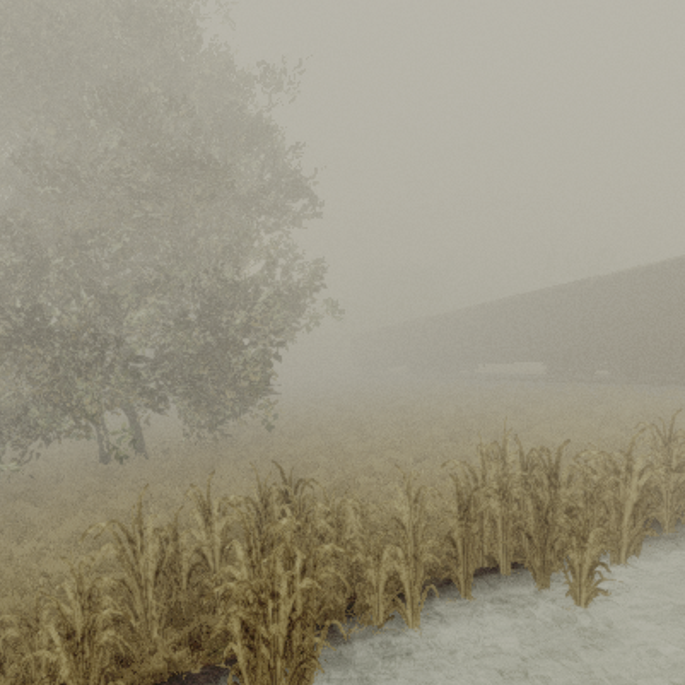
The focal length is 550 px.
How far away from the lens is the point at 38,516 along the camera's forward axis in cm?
1213

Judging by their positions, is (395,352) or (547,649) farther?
(395,352)

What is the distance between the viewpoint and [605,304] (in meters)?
25.7

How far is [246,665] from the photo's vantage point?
4.73m

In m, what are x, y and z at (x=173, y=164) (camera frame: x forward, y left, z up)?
(15.93, 4.87, 4.93)

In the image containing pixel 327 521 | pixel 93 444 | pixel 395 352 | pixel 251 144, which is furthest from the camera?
pixel 395 352

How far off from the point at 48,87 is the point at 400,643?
651 inches

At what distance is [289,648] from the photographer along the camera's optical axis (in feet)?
17.1

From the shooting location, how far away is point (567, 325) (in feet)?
92.2

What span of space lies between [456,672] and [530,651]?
96 cm

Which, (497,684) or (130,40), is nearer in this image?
(497,684)

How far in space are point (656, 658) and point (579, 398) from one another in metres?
19.0

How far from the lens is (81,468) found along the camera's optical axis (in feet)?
61.9

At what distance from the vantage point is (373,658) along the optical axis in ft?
19.7

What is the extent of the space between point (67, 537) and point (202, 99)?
1461 centimetres

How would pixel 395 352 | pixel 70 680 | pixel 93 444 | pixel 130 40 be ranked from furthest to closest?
pixel 395 352
pixel 93 444
pixel 130 40
pixel 70 680

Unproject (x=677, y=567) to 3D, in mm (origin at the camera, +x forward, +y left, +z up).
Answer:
(7995, -4772, -3291)

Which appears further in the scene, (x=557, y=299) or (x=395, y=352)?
(x=395, y=352)

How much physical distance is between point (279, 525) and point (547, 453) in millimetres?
4140

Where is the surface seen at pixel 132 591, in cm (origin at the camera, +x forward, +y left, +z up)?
(606, 255, -303)

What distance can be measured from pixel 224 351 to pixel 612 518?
435 inches

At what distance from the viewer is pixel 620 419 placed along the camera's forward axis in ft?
55.7

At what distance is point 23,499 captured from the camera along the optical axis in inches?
542
